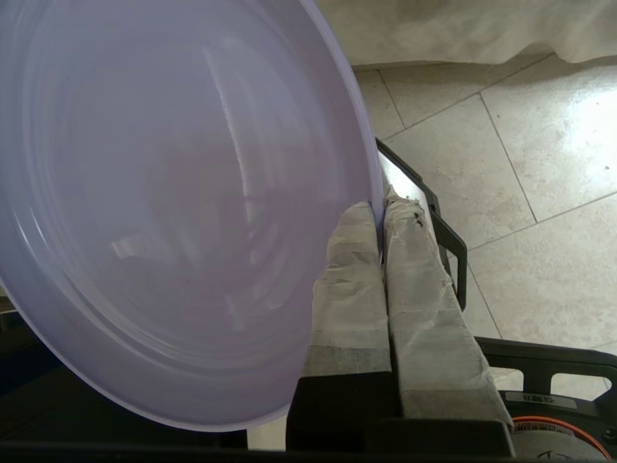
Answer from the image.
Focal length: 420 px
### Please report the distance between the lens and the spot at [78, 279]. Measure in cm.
20.9

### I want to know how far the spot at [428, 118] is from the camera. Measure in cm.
95.1

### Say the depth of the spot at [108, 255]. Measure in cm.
20.9

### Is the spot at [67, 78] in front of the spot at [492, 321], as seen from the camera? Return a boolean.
true

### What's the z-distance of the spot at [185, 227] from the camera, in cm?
20.0

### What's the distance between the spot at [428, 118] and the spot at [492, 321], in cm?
52.4

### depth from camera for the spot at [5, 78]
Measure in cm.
17.9

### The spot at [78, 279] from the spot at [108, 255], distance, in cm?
1.8

